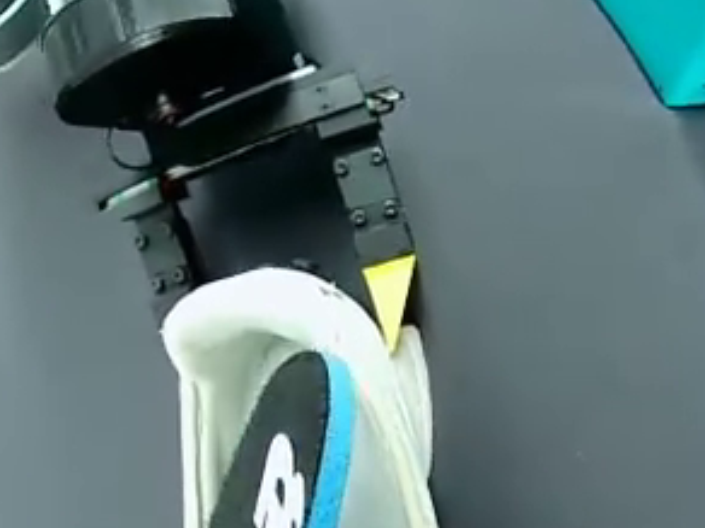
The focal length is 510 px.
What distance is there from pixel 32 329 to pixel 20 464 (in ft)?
0.293

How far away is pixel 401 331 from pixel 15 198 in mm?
295

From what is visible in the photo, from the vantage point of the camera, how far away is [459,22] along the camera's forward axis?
277mm

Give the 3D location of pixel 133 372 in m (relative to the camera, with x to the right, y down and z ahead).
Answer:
(-0.120, 0.056, 0.256)

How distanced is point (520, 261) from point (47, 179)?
0.308 m

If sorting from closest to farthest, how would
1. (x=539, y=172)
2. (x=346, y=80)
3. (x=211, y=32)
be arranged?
(x=211, y=32)
(x=346, y=80)
(x=539, y=172)

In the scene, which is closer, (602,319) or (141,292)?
(602,319)

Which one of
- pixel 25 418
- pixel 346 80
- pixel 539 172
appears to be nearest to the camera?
pixel 346 80

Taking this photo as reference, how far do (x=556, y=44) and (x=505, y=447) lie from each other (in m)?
0.225

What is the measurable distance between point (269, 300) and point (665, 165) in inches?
8.63

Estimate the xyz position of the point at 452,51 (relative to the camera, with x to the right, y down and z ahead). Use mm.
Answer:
(58, -124, 272)

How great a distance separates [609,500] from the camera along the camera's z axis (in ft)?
0.639

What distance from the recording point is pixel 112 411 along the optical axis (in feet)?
0.828

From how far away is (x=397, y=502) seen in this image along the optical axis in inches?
5.26

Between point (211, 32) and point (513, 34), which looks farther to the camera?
point (513, 34)

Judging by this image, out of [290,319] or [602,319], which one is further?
[602,319]

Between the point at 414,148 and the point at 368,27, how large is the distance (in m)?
0.092

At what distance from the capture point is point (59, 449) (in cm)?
25.3

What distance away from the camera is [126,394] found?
0.253 m

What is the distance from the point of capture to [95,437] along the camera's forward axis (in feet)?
0.821

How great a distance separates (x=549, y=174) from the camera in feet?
0.794

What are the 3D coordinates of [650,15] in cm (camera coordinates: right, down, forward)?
(16.1, -14.5, 21.9)

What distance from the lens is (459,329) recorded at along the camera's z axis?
230 millimetres
